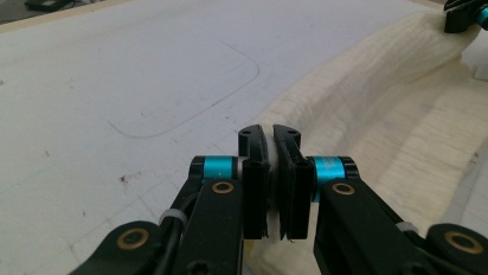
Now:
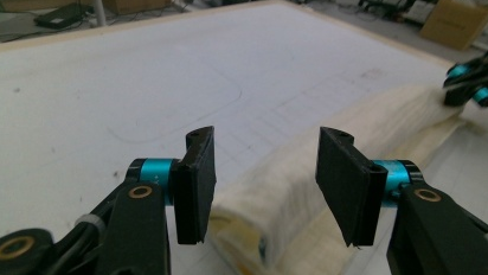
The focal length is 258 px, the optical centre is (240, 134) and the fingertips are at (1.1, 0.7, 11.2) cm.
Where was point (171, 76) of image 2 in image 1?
[176, 55]
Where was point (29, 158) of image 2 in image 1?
[19, 165]
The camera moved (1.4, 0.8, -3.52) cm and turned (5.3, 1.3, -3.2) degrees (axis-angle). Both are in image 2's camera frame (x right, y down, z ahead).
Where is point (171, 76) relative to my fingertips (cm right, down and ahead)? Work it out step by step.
Match in image 1: (176, 55)
Lens distortion: small
With the camera's turn undone = (176, 55) rotated by (-5.3, -1.3, 3.2) degrees = (175, 77)
Disparity in x = 175 − 171 = 4 px, too small to triangulate
Depth by eye ≈ 29.5 cm
Right of the camera = (x − centre x) × depth ÷ focal length = (171 − 240) × 29.5 ÷ 258 = -7.9 cm
Down from the camera = (y − centre y) × depth ÷ focal length = (76 − 134) × 29.5 ÷ 258 = -6.6 cm
From the fingertips = (right, down, depth) − fingertips = (-7.9, -6.6, 29.5) − (1.1, 0.7, 11.2) = (-9.0, -7.3, 18.3) cm
Would the fingertips close on that exact spot? no
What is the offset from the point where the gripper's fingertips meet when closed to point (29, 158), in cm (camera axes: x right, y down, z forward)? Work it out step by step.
Match in image 1: (19, 165)
Lens distortion: small
With the camera's turn undone = (19, 165) rotated by (-5.3, -1.3, 3.2) degrees = (3, 177)
Disparity in x = 3 − 29 = -26 px
Pixels from centre = 3 − 240 = -237 px
Depth = (focal length × move right − pixels from centre × move ahead) ÷ disparity = (258 × 1.4 − (-237) × (-3.52)) ÷ (-26) = (361.2 − 834.24) ÷ (-26) = -473.04 ÷ (-26) = 18.2 cm
Right of the camera ≈ -15.2 cm
Down from the camera ≈ 1.7 cm
From the fingertips = (right, down, depth) − fingertips = (-15.2, 1.7, 18.2) − (1.1, 0.7, 11.2) = (-16.3, 1.0, 7.0) cm
Would the fingertips close on that exact spot? no
